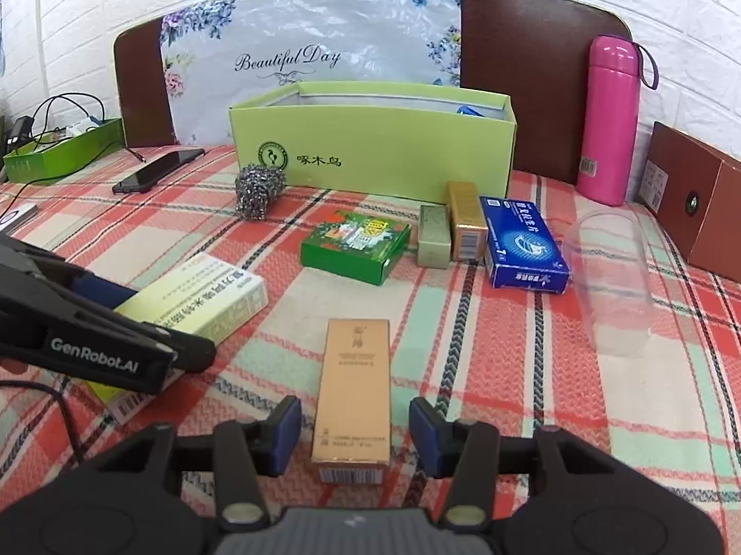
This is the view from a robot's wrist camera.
Which is nearest the camera out of the blue box seen at (522,244) and the large light-green open box seen at (373,140)? Tell me briefly.
The blue box is closer to the camera.
Tell me how far into the scene the tan carton seen at (353,390) sits, measured from the camera. Report lengths in cm. Tell me briefly.
14.4 centimetres or so.
Any idea how wide the tan carton seen at (353,390) is (cm)? Tell me briefly.
I'd put it at 2.7 centimetres.
Tell me the distance from the viewpoint to the olive box seen at (433,237). Report lengths in cm. Tell me briefly.
Roughly 26.3 centimetres.
What depth would a depth sensor at the camera report for the metal scrubber seen at (258,188) (cm)? Tell me briefly.
Estimated at 31.1 centimetres.
Determine the physical width of the small green box seen at (355,247). Report lengths in cm. Tell me briefly.
Approximately 6.6 centimetres.
Could you estimate how far the pink bottle seen at (608,119) is from the camera (cm)? Tell me briefly.
Looks like 30.4 centimetres.
